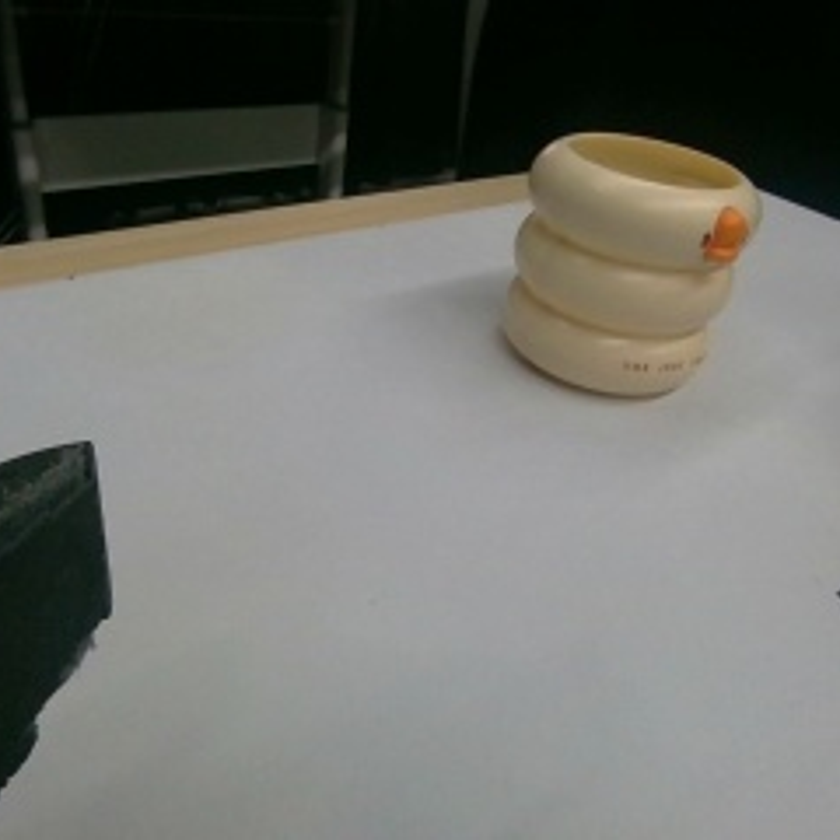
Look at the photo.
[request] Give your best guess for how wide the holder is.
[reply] 0.096 m.
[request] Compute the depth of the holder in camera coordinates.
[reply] 0.315 m.
